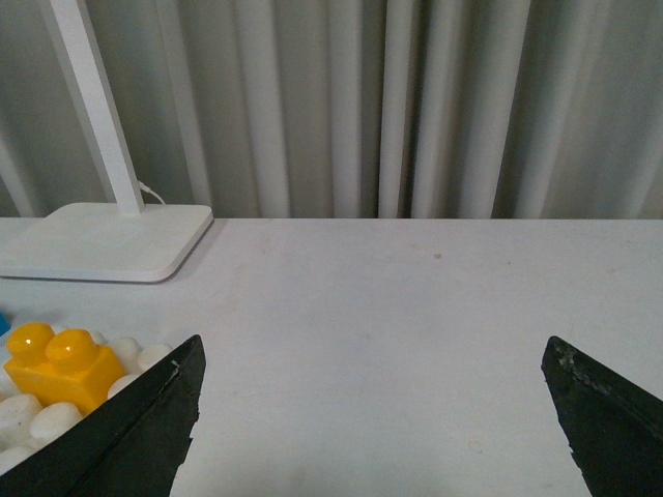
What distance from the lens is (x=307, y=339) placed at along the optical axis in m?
0.354

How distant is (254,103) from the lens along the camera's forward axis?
52.0cm

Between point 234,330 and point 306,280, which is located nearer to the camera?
point 234,330

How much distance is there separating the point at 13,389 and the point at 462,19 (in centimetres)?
54.1

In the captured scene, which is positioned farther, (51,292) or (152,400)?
(51,292)

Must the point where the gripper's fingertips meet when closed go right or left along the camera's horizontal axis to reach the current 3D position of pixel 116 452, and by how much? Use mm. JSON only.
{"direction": "left", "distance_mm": 43}

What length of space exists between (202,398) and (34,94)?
0.496 meters

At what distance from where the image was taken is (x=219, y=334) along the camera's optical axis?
36.0 cm

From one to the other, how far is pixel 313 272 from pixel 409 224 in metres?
0.162

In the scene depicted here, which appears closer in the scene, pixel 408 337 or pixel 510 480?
pixel 510 480

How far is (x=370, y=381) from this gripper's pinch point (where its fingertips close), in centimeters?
22.5

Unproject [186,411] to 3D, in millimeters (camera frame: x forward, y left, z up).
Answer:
(89, 31, -34)

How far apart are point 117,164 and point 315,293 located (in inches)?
11.26

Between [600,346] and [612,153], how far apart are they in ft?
1.046

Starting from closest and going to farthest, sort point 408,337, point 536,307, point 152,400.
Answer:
point 152,400 < point 408,337 < point 536,307

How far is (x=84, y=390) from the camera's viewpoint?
0.258 m

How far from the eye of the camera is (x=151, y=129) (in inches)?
22.17

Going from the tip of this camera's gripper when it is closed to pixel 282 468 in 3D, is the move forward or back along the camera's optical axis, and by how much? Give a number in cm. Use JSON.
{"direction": "forward", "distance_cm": 15.4}

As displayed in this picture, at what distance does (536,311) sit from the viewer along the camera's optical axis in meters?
0.377

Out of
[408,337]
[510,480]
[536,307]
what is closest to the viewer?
[510,480]

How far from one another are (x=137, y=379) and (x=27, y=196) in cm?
66.3

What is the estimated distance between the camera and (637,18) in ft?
1.489

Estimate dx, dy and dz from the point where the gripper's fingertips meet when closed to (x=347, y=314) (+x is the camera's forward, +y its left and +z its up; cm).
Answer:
(28.1, -0.7, -3.4)

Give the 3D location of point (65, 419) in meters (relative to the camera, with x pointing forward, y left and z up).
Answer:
(0.250, 0.163, -0.102)

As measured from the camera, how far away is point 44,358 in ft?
0.860

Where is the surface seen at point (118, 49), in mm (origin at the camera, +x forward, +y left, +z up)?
(508, 266, 255)

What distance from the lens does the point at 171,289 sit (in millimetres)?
420
